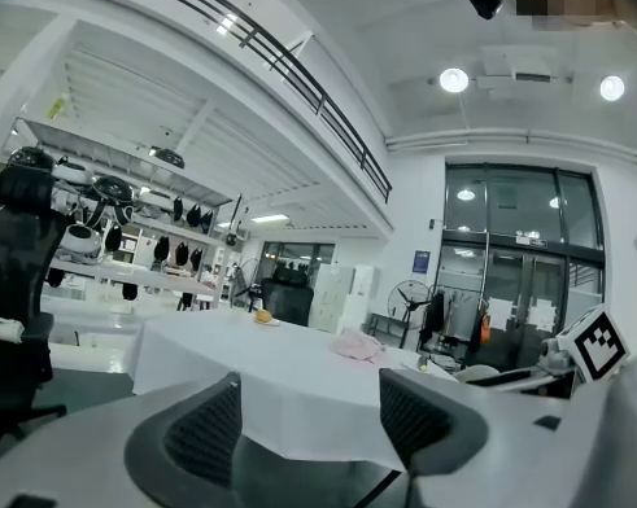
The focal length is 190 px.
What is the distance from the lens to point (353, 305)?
3788 mm

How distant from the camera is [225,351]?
0.472 m

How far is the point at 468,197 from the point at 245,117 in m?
4.382

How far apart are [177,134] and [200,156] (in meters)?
0.549

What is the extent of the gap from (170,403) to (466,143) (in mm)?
5334

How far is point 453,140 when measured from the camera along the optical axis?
356.0cm

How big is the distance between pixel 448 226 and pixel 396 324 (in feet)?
7.651

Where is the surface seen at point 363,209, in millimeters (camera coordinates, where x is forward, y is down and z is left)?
(3160, -738, -738)

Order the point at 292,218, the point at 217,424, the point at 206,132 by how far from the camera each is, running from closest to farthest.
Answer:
the point at 217,424, the point at 206,132, the point at 292,218

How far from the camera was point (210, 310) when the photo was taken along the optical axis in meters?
0.880

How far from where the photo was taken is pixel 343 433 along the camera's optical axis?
34.1cm

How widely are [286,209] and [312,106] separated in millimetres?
2404

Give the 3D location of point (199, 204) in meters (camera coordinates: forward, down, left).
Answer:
(1.859, -0.554, 1.243)

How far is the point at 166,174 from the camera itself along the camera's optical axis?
1305mm

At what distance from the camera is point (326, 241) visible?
5173mm

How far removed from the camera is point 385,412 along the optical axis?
0.069m

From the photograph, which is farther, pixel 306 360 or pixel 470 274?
pixel 470 274

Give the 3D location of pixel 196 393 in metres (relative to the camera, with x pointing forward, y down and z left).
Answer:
(0.052, 0.050, 0.044)

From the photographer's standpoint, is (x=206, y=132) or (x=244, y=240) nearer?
(x=206, y=132)

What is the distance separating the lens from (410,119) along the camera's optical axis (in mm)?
4189

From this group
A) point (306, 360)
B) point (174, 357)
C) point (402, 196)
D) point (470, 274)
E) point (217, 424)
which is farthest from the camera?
point (402, 196)

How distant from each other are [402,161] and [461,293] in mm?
3357

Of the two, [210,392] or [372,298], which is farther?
[372,298]
